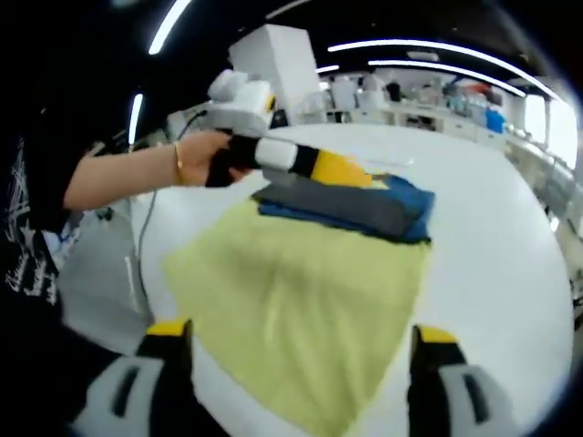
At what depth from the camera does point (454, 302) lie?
0.137 m

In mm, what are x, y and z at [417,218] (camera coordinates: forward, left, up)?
(239, -173, 22)

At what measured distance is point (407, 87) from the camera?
3.187m

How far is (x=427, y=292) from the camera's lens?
15.9 cm

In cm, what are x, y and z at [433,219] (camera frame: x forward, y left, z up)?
(24.4, -21.0, 2.2)

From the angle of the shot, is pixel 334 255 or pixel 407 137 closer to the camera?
pixel 334 255

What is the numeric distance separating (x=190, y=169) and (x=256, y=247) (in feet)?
0.476

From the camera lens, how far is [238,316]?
0.194 meters

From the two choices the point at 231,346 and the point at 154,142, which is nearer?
the point at 231,346

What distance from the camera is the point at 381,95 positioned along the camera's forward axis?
1.744 m

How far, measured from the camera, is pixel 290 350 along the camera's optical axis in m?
0.153

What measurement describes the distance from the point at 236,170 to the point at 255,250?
119mm

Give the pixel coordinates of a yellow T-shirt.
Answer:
(301, 282)

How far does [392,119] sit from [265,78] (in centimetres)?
196.3

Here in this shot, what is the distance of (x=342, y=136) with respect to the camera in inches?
28.22

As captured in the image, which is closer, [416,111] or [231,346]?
[231,346]

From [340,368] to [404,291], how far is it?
0.323 feet

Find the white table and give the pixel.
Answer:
(510,274)

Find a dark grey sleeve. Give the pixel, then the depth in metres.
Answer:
(351, 208), 0.297 metres

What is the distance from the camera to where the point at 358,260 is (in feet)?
0.705
